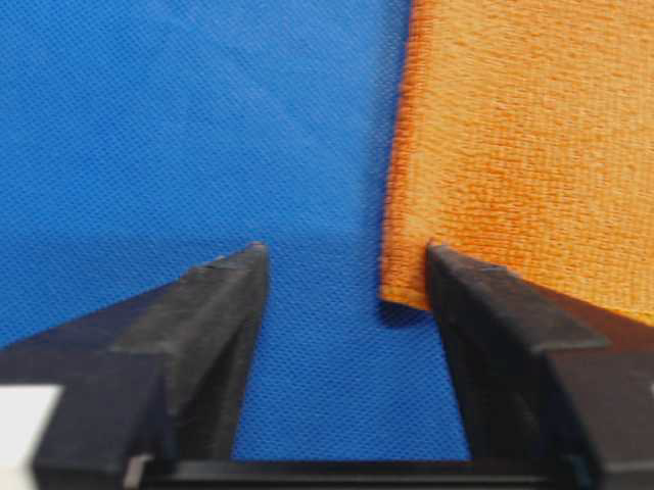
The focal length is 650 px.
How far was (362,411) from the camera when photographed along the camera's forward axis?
0.165 m

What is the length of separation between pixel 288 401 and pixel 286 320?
2.1 centimetres

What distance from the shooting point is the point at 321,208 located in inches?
6.64

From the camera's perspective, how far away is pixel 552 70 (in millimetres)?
169

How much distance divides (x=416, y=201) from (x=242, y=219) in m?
0.047

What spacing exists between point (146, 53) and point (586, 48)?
116mm

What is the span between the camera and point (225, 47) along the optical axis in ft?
0.563

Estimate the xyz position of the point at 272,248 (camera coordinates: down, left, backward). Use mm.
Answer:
(2, 11, -167)

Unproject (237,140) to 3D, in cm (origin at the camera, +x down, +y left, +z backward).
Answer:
(-2.6, 2.0, -17.0)

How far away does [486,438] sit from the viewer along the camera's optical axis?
0.129 metres

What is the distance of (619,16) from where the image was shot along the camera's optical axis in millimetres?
170

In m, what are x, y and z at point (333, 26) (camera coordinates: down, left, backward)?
(-0.057, -0.005, -0.173)

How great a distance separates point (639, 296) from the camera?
0.163 metres

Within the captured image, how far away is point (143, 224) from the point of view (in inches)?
6.58

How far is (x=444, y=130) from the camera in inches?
6.55

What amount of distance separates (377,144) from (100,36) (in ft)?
0.258

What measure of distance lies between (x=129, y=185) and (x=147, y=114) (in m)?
0.019

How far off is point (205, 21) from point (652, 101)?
0.119m
